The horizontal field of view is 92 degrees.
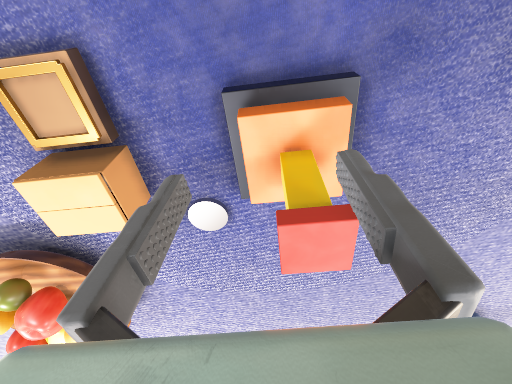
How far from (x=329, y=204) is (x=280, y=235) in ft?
0.239

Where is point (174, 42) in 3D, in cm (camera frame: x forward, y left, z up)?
(38.8, 12.7, 23.3)

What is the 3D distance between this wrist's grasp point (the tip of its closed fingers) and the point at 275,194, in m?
0.325

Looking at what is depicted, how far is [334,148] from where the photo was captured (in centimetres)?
40.1

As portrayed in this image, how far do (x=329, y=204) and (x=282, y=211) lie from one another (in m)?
0.060

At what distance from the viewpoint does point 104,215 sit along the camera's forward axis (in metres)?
0.458

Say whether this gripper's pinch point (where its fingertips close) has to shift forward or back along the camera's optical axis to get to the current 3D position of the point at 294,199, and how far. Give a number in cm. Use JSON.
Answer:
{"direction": "forward", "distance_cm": 16.2}

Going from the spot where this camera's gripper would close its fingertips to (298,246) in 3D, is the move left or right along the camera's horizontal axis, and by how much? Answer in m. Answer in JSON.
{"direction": "right", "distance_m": 0.043}

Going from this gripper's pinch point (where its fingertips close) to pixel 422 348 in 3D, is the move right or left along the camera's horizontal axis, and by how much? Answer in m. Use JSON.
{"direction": "right", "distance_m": 0.021}

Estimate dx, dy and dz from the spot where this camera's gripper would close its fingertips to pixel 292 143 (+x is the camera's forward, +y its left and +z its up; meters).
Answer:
(0.262, -0.056, 0.068)

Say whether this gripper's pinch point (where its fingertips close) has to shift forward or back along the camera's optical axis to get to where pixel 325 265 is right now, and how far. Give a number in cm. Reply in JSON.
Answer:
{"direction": "forward", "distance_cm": 14.5}

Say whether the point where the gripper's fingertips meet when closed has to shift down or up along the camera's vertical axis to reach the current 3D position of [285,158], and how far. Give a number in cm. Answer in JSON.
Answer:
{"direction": "up", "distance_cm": 4.2}

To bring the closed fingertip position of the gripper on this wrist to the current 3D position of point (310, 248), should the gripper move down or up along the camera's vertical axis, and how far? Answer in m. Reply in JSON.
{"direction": "down", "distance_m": 0.069}

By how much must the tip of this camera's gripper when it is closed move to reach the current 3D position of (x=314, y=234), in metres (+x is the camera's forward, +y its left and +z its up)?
(0.115, -0.057, -0.052)

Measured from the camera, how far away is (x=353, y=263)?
71.4 centimetres

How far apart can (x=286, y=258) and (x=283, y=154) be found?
17.4cm

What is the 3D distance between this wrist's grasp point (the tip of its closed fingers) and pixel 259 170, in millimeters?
293

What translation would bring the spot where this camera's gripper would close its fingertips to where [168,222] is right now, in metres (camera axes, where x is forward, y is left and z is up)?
(-0.024, 0.041, -0.023)

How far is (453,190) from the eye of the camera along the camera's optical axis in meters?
0.558

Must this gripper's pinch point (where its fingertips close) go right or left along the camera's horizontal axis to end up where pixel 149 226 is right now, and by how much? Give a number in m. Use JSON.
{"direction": "left", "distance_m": 0.044}
